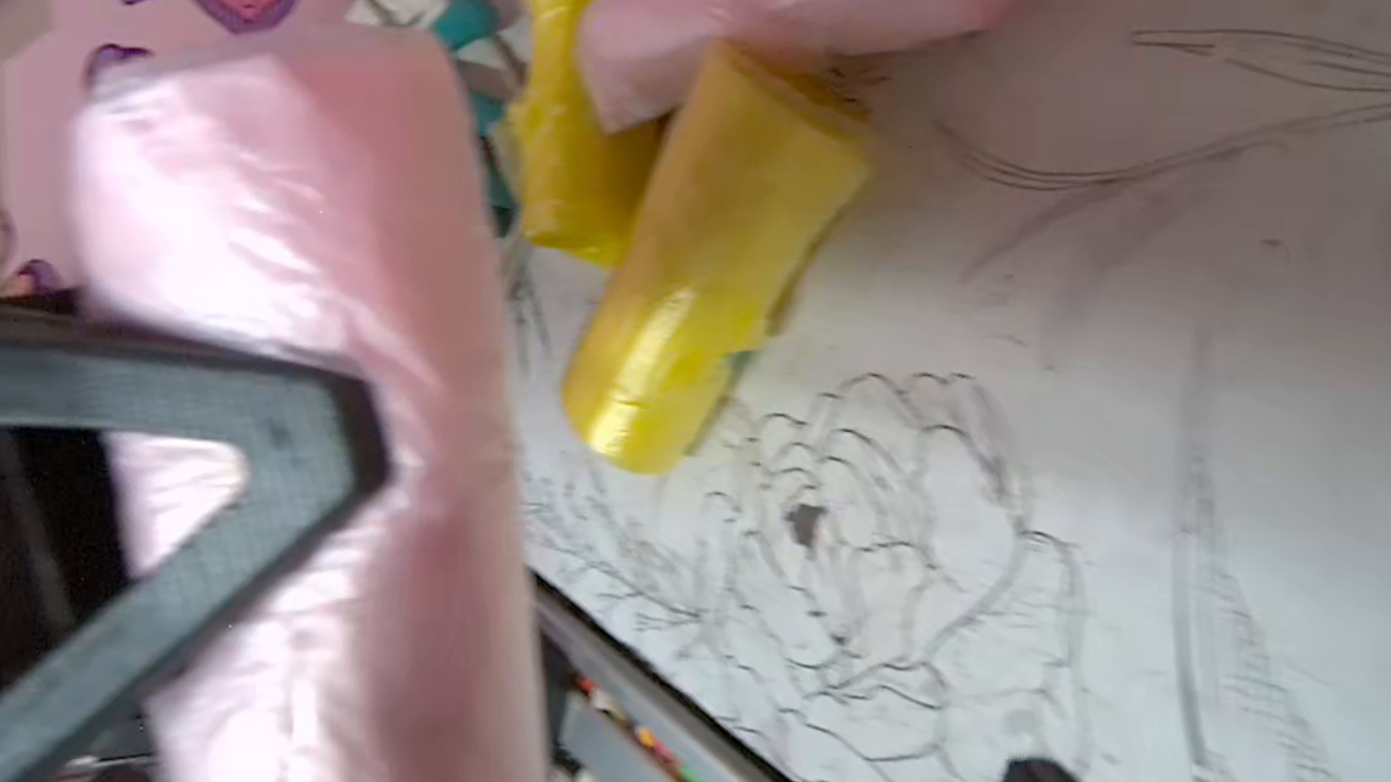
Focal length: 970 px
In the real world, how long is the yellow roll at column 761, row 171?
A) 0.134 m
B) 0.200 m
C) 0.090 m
A
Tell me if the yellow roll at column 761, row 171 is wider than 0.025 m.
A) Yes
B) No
A
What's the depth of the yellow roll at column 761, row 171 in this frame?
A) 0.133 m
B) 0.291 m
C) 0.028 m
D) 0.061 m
B
